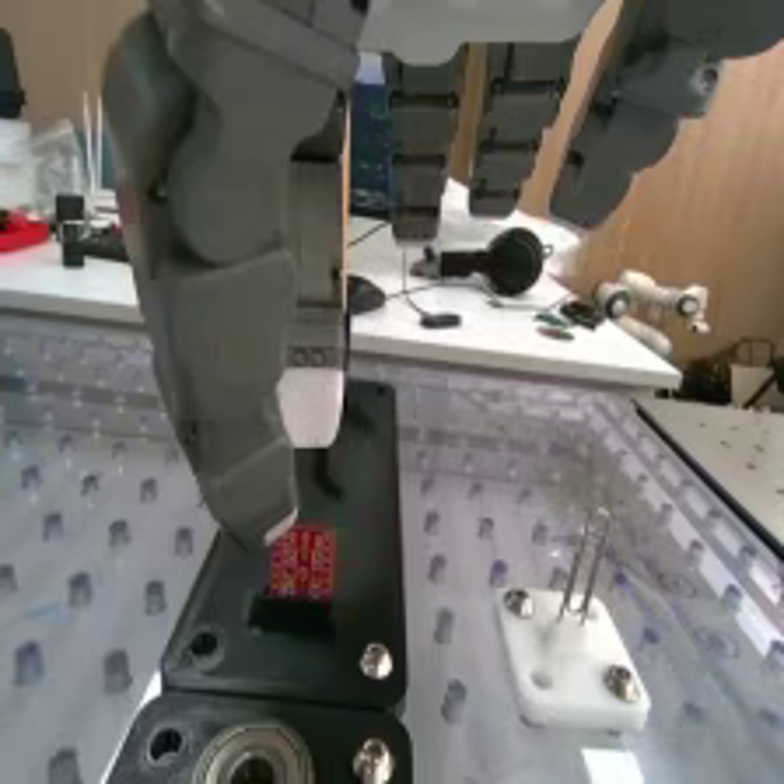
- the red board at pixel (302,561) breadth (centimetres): 2
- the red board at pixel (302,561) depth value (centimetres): 14
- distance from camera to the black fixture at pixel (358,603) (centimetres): 15
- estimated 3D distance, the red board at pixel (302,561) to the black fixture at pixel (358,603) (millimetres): 22
